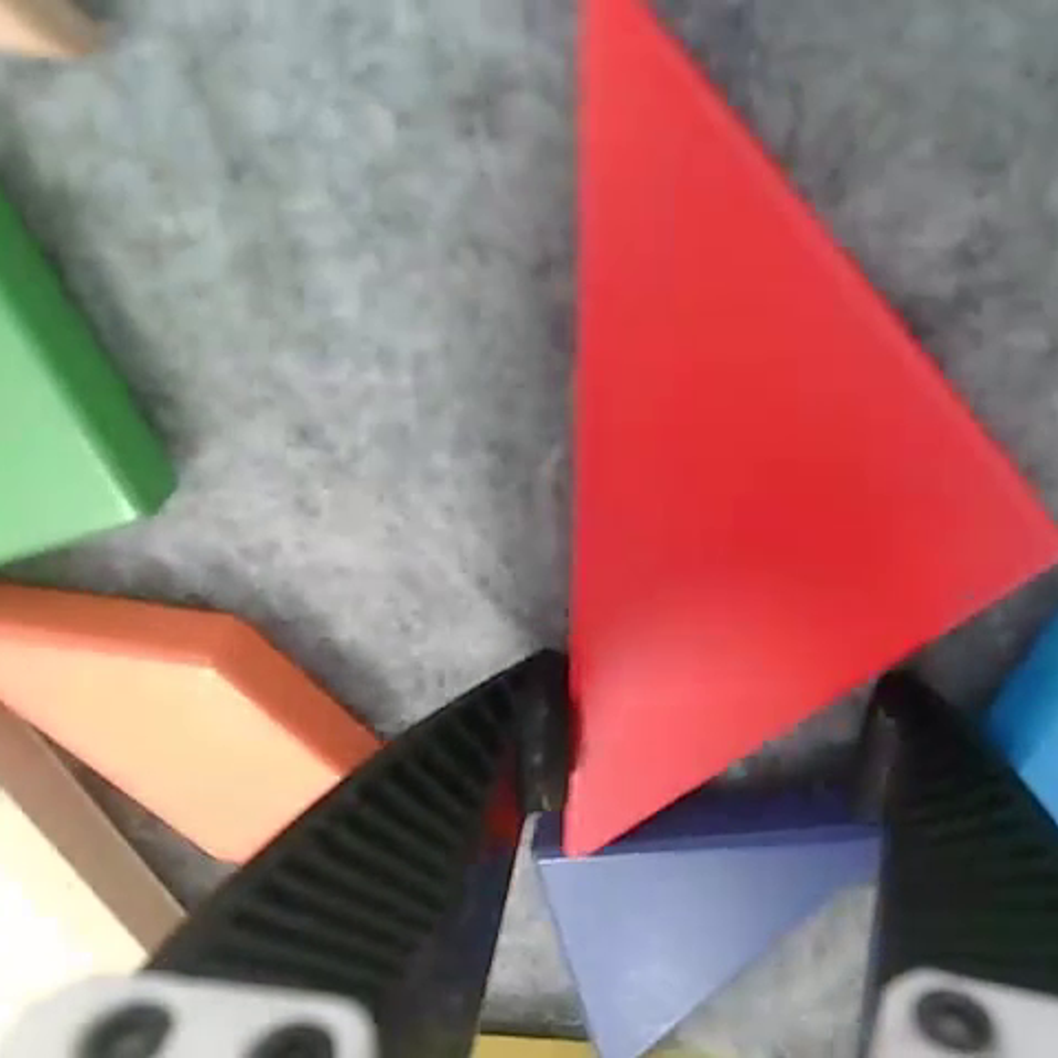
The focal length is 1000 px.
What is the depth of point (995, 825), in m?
0.095
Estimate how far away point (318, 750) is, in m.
0.119
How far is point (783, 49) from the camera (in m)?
0.079
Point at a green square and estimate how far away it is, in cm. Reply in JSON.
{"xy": [40, 457], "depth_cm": 9.5}
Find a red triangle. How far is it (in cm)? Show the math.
Location: (801, 508)
Edge pixels: (575, 425), (983, 433)
Span in pixels = √((983 - 575)² + (433 - 425)²) = 408 px
Physical span ≈ 3.7 cm
Distance = focal length · physical span / span in pixels = 1000 · 3.7 / 408 = 9.1 cm
